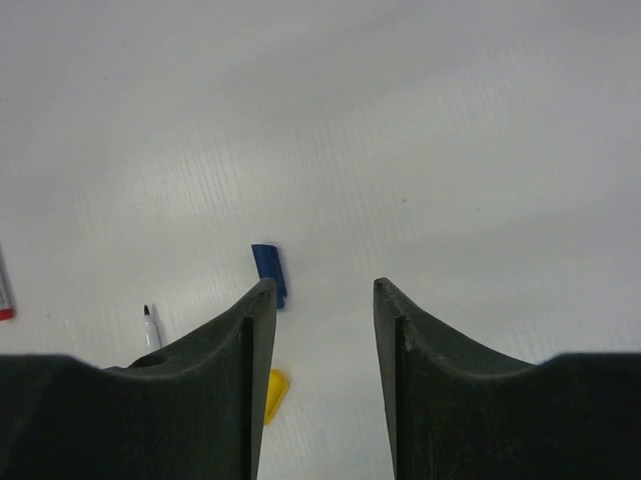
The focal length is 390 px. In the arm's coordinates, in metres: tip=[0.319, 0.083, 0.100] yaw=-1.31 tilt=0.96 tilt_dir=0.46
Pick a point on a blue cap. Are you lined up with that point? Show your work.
Blue cap: at (265, 254)
Spot straight below the gripper: (364, 277)
Error right in the picture ~ -0.058 m
Error up in the picture ~ 0.014 m
Picture right, in the arm's axes = (cos(yaw), sin(yaw)) = (cos(-1.31), sin(-1.31)) = (0.258, -0.966)
Picture up, in the arm's axes = (-sin(yaw), cos(yaw)) = (0.966, 0.258)
Move = error right * picture right + error up * picture up = -0.058 * (0.258, -0.966) + 0.014 * (0.966, 0.258) = (-0.001, 0.060) m
Goal = tip + move = (0.319, 0.083) + (-0.001, 0.060) = (0.318, 0.143) m
Length of the move = sqrt((-0.001)**2 + 0.060**2) = 0.060 m
Lined up (within 0.02 m)? 0.060 >= 0.02, so no
